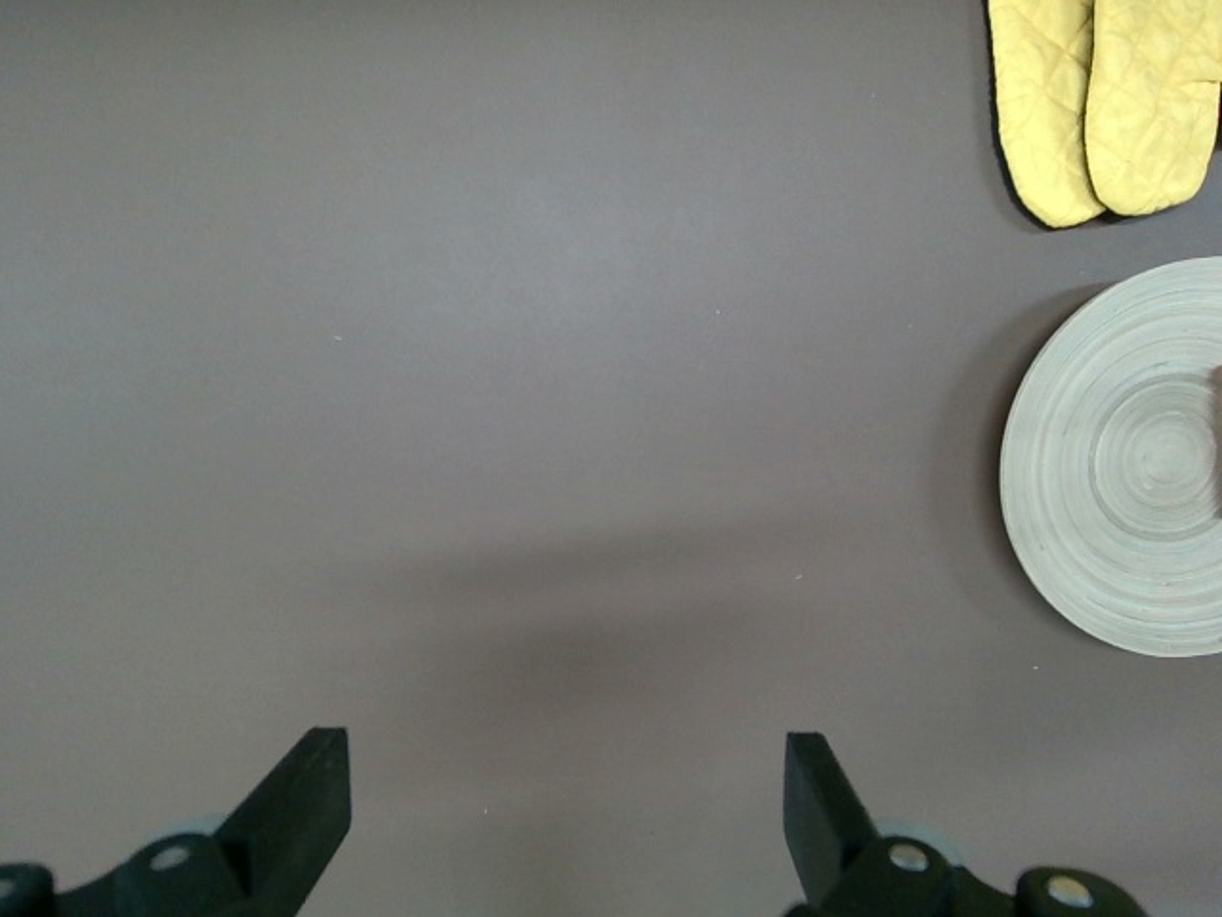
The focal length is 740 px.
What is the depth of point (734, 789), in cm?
59.4
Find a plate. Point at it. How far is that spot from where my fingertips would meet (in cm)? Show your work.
Where the fingertips would meet: pixel (570, 746), depth ≈ 16.4 cm
Plate: pixel (1114, 428), depth ≈ 54.7 cm
Forward = object depth - fingertip depth = 54.7 - 16.4 = 38.3 cm
Right of the fingertips ≈ 38.1 cm
Down from the fingertips ≈ -9.1 cm
Straight-line distance = √(forward² + right² + down²) = √(38.3² + 38.1² + (-9.1)²) = 54.8 cm
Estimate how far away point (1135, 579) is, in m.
0.561
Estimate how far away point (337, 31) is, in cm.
51.3
